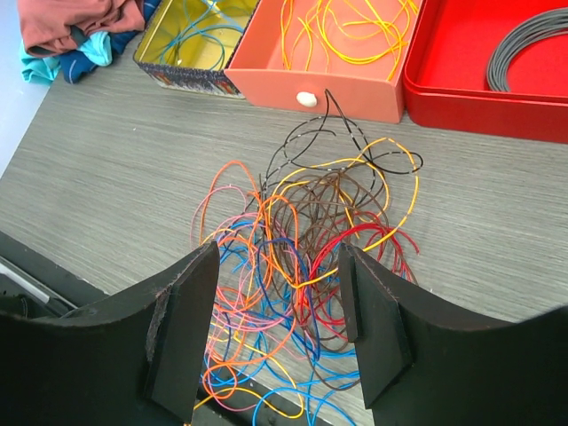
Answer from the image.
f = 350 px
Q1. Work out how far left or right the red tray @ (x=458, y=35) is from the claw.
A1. Right 17.7 cm

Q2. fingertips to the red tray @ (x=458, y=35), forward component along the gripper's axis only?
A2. Around 28.0 cm

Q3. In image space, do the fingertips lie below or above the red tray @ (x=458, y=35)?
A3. Below

